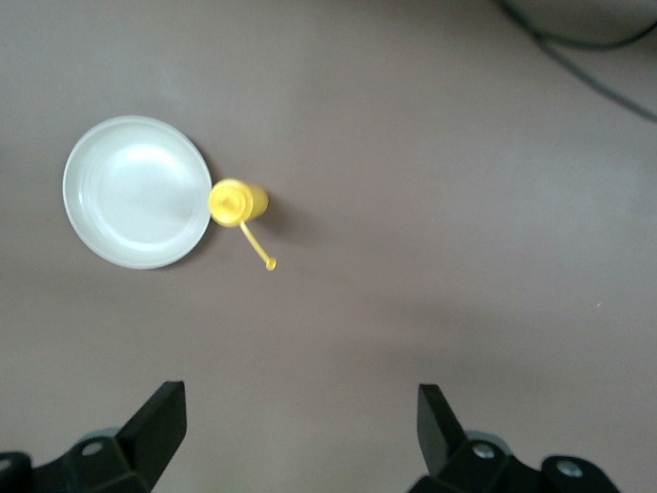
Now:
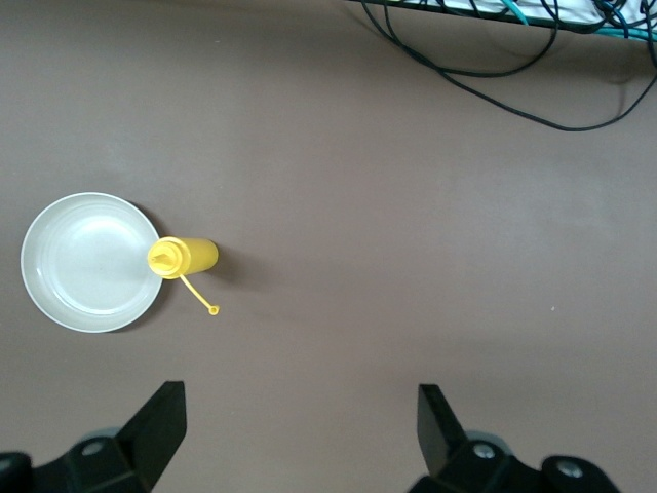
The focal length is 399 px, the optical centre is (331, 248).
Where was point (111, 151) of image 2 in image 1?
[166, 75]
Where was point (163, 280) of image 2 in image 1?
[212, 224]
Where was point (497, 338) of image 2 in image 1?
[537, 326]
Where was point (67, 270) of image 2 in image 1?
[109, 198]
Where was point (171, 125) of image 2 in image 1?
[234, 55]
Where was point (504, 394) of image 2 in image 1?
[533, 381]
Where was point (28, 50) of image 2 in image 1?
out of view
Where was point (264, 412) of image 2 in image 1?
[294, 366]
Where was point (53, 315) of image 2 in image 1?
[93, 243]
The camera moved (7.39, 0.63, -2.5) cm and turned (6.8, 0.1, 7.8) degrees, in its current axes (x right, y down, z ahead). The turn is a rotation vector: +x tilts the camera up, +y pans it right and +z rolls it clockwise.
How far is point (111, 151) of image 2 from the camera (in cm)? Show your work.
In image 1: (166, 75)
Lens distortion: small
With the camera's turn undone = (166, 75) rotated by (-6.8, -0.1, -7.8) degrees = (154, 151)
Disparity in x = 154 - 111 = 43 px
Pixels from centre = 154 - 331 = -177 px
Depth = (focal length * move right - pixels from centre * move ahead) / disparity = (399 * 7.39 - (-177) * (-2.5)) / 43 = (2948.61 - 442.5) / 43 = 2506.11 / 43 = 58.3 cm
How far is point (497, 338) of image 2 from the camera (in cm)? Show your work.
In image 1: (537, 326)
Lens distortion: small
With the camera's turn undone = (537, 326) rotated by (-6.8, -0.1, -7.8) degrees = (554, 346)
Disparity in x = 554 - 497 = 57 px
Pixels from centre = 554 - 331 = 223 px
Depth = (focal length * move right - pixels from centre * move ahead) / disparity = (399 * 7.39 - 223 * (-2.5)) / 57 = (2948.61 - (-557.5)) / 57 = 3506.11 / 57 = 61.5 cm
